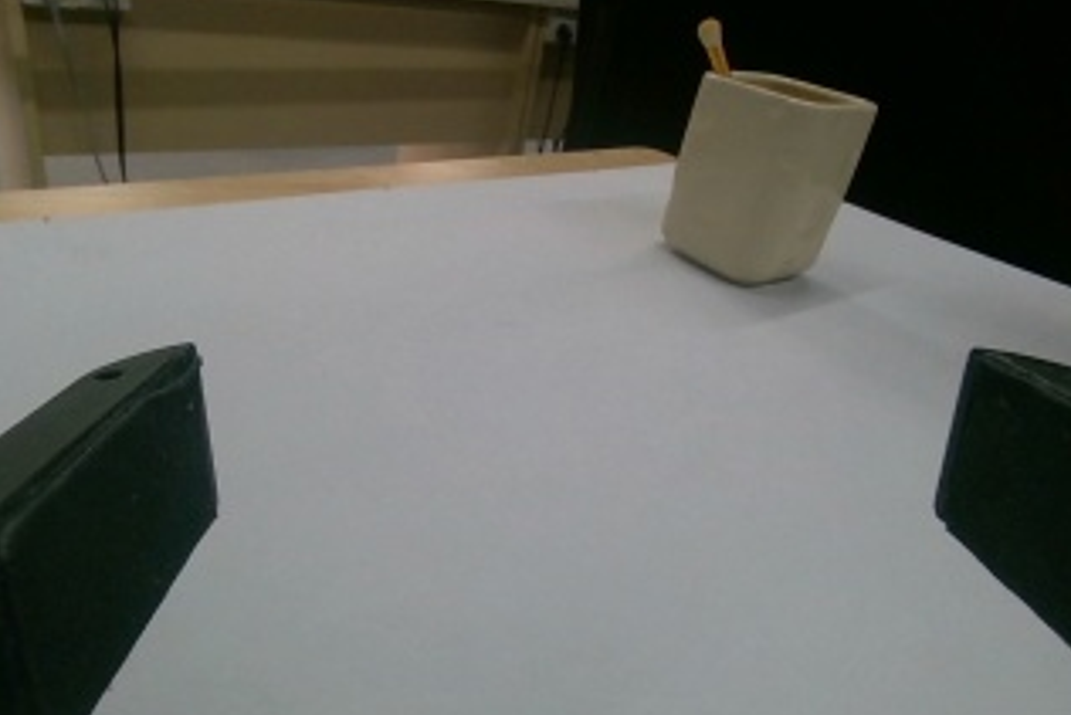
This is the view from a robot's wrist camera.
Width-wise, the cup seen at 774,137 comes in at 10 centimetres.
